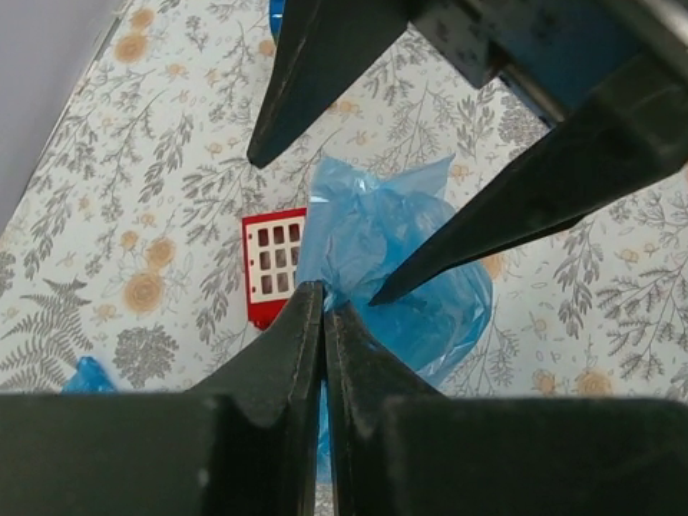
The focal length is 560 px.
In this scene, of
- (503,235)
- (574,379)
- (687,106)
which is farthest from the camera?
(574,379)

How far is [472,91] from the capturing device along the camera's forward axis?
0.56m

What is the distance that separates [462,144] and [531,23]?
0.42 meters

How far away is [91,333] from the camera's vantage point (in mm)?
534

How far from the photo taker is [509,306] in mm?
493

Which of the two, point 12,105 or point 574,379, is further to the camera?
point 12,105

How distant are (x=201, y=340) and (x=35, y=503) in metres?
0.51

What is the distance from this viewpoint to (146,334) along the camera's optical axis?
526 millimetres

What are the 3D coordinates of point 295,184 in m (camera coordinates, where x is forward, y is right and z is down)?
(0.551, -0.047, -0.073)

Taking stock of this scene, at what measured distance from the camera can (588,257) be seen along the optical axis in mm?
497

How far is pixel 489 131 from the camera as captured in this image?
54.2cm

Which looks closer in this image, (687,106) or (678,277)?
(687,106)

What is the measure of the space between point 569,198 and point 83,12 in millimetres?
655

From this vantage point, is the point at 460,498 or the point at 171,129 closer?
the point at 460,498

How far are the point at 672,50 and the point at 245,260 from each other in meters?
0.43

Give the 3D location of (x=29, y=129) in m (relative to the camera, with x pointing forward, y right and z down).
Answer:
(0.594, -0.344, -0.140)

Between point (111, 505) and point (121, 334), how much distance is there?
54.1cm

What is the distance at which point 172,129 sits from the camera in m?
0.59

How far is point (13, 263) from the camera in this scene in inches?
22.27

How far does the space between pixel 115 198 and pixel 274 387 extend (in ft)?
1.79

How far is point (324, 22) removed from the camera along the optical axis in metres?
0.16

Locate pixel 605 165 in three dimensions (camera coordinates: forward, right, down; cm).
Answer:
(11.7, 5.4, -1.9)

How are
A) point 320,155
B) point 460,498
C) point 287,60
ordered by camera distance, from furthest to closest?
1. point 320,155
2. point 287,60
3. point 460,498
